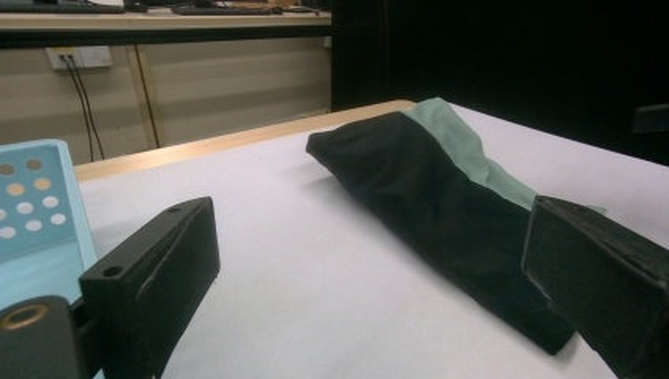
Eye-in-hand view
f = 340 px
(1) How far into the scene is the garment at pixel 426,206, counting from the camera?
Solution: 28.6 cm
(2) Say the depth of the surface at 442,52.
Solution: 139.6 cm
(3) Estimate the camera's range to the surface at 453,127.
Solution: 35.2 cm
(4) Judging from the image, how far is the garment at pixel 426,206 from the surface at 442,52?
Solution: 130.1 cm
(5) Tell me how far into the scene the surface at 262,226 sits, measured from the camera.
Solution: 31.3 cm
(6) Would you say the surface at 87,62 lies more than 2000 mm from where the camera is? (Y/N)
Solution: N
